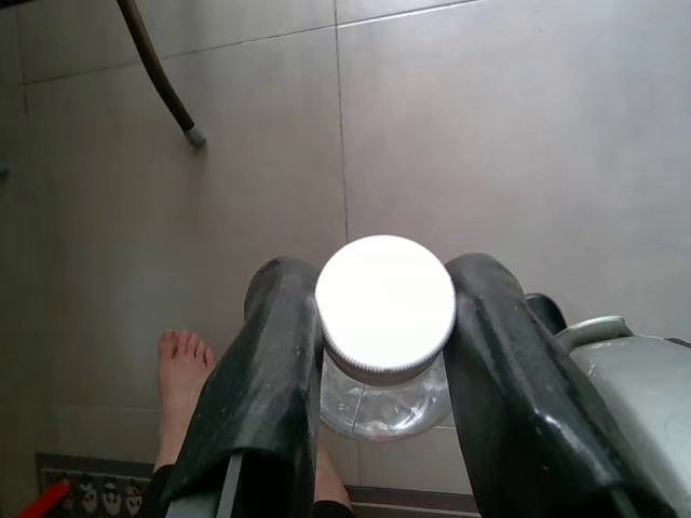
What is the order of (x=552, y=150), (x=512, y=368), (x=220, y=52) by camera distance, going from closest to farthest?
(x=512, y=368) → (x=552, y=150) → (x=220, y=52)

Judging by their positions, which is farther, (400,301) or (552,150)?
(552,150)

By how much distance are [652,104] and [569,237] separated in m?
0.197

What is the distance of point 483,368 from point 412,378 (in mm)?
22

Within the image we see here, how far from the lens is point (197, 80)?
2.236 ft

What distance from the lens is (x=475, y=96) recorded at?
0.597 meters

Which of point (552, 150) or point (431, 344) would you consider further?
point (552, 150)

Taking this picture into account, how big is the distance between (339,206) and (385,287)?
0.567m

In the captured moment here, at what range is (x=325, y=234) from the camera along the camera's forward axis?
0.652m

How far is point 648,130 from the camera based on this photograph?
0.554 m

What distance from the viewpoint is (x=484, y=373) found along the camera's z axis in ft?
0.219

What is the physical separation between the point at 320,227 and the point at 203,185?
0.204 metres

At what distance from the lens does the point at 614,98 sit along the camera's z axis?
0.561 metres

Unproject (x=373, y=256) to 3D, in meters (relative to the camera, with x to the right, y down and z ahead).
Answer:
(0.005, -0.001, 0.089)

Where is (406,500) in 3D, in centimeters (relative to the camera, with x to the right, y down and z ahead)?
(8.8, 35.8, 64.3)

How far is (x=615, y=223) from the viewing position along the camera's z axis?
1.855 ft

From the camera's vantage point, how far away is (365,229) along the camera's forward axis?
638 mm

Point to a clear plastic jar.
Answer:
(384, 393)
